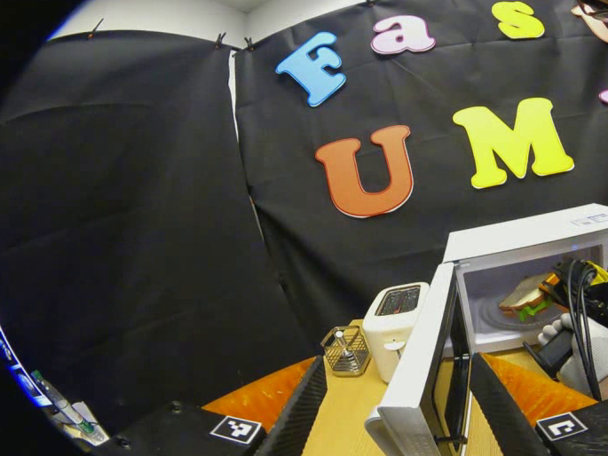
| the microwave door at pixel [424, 381] depth estimate | 16.7cm |
| which nearer the spot at [201, 273] vs the white toaster at pixel [393, 328] | the white toaster at pixel [393, 328] |
| the microwave door at pixel [424, 381]–the white toaster at pixel [393, 328] distance | 29.3cm |
| the spot at [542, 158]/the spot at [289, 157] closer to camera | the spot at [542, 158] |
